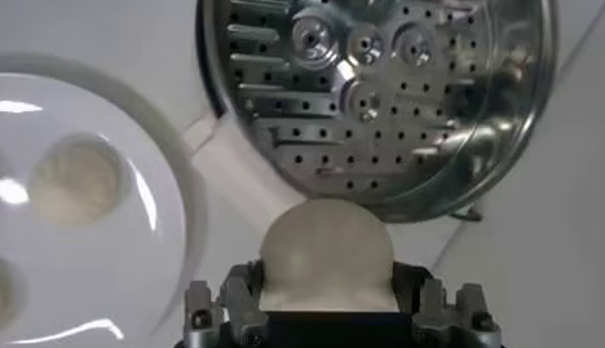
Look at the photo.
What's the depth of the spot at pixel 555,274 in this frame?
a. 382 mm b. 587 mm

b. 587 mm

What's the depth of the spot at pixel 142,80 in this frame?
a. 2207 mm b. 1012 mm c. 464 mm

c. 464 mm

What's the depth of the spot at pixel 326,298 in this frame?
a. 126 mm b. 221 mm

b. 221 mm

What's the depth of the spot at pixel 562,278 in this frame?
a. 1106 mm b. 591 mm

b. 591 mm

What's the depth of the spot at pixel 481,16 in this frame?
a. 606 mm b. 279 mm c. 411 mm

c. 411 mm

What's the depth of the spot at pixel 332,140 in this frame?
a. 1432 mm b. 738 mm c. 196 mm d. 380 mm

d. 380 mm

